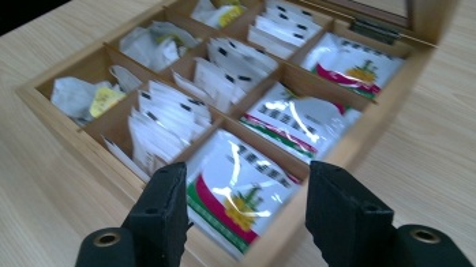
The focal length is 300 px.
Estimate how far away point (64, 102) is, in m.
0.222
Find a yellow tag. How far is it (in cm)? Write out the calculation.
Pixel: (104, 96)
Edge pixels: (90, 109), (114, 90)
Span in the image = √((114 - 90)² + (109 - 90)²) = 31 px
Actual span ≈ 2.4 cm
Depth = focal length · actual span / span in the image = 300 · 2.4 / 31 = 23.2 cm
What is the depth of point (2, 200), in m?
0.260
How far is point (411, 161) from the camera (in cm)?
25.1
